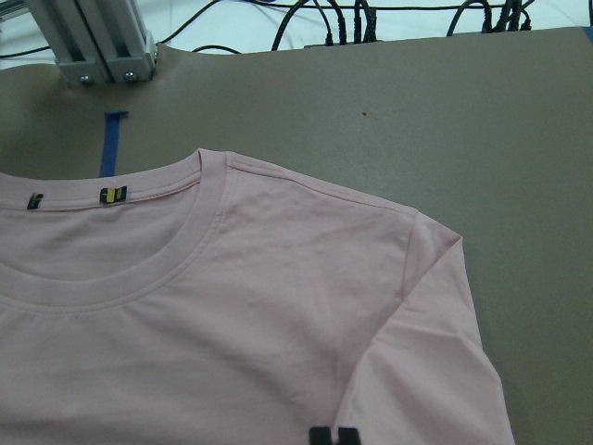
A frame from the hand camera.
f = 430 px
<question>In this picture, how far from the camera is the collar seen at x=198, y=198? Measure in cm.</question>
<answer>Close to 28.3 cm.</answer>
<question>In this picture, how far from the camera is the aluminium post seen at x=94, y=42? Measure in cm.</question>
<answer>Close to 30.1 cm.</answer>
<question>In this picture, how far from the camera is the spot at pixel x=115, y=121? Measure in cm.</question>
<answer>Close to 31.5 cm.</answer>
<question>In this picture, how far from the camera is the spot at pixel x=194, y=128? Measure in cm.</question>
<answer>Close to 31.3 cm.</answer>
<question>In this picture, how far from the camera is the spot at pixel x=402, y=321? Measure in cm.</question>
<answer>Close to 24.3 cm.</answer>
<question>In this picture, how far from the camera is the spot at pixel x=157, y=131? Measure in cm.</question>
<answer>Close to 31.1 cm.</answer>
